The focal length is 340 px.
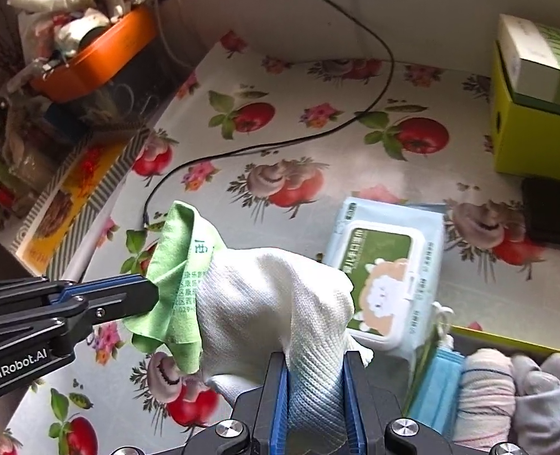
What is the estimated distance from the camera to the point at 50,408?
1.125ft

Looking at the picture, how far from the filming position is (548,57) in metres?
0.20

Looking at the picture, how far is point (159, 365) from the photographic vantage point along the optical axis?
0.33 meters

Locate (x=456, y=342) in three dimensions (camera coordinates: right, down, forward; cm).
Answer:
(13.2, 8.3, 22.0)

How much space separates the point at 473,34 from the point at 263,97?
1.087 ft

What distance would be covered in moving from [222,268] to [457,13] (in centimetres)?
44.3

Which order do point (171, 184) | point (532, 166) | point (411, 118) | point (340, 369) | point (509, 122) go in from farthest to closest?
point (171, 184)
point (411, 118)
point (532, 166)
point (509, 122)
point (340, 369)

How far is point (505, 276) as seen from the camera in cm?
25.7

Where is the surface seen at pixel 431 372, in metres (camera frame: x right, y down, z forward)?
(0.102, 0.096, 0.198)

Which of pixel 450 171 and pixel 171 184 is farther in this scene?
pixel 171 184

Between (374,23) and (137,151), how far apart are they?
17.36 inches

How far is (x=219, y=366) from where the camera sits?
4.80 inches

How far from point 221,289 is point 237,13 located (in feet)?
1.76

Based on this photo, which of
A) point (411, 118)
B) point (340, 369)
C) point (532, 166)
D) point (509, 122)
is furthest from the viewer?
point (411, 118)

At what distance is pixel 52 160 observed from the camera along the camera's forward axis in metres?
0.66

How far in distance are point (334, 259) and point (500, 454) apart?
0.669 feet

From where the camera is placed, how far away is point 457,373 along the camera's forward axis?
0.20 meters

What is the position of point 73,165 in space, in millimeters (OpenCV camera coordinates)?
(-459, -150, 655)

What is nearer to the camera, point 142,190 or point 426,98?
point 426,98

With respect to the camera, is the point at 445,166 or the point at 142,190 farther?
the point at 142,190

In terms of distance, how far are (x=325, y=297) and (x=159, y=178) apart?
44.0 centimetres

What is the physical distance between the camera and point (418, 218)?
10.00 inches

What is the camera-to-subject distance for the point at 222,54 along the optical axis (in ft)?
1.72
